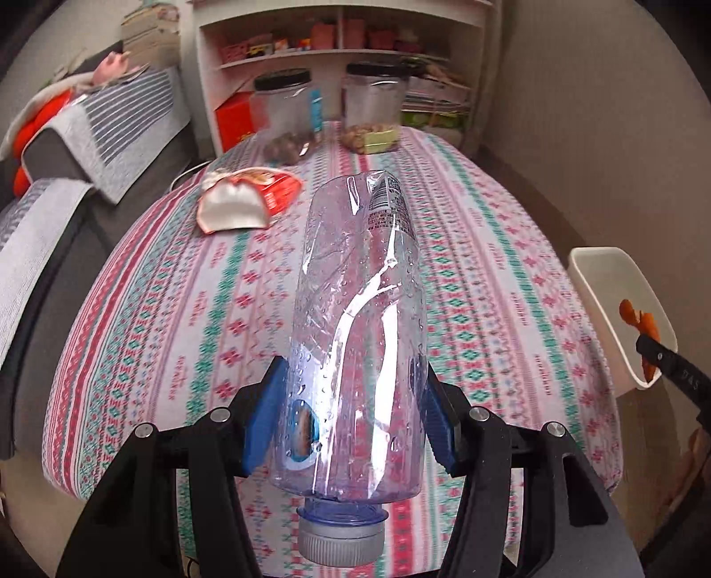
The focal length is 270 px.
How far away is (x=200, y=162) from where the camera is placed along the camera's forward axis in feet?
3.391

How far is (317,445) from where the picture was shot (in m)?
0.078

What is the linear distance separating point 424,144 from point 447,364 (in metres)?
0.443

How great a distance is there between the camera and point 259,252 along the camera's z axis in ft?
0.910

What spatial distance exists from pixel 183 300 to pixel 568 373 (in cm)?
38.0

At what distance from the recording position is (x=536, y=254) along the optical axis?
280 millimetres

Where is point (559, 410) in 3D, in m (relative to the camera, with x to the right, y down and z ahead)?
(0.179, 0.099, 0.166)

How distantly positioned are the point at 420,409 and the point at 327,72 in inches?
53.22

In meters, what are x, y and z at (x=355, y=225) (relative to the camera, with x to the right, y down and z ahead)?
(0.002, -0.031, 0.120)

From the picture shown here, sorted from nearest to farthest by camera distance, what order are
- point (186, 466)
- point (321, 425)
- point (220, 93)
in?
point (186, 466) < point (321, 425) < point (220, 93)

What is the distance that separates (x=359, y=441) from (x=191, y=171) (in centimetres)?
125.6

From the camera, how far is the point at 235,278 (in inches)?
10.00

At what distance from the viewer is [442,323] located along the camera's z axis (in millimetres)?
223

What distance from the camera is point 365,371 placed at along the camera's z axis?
89mm

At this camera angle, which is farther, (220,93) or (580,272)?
(220,93)

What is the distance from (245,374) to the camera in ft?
0.638

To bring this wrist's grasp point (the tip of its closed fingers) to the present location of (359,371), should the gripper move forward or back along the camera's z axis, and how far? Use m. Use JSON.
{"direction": "back", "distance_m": 0.041}

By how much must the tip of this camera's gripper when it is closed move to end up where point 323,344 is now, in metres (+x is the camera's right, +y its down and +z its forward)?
(-0.009, -0.017, -0.035)

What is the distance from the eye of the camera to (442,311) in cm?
23.2

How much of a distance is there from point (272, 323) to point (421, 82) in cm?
100.0

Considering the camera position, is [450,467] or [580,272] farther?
[580,272]

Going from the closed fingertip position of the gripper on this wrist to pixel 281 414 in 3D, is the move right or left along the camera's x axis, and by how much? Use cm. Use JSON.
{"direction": "left", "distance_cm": 2.4}

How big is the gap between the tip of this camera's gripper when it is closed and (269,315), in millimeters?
122

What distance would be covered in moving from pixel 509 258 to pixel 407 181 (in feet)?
0.612

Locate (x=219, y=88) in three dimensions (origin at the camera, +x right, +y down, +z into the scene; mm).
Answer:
(-500, -792, 729)

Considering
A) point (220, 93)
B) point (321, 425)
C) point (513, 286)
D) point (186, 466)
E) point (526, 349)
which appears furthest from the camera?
point (220, 93)

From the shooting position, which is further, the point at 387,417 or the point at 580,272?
the point at 580,272
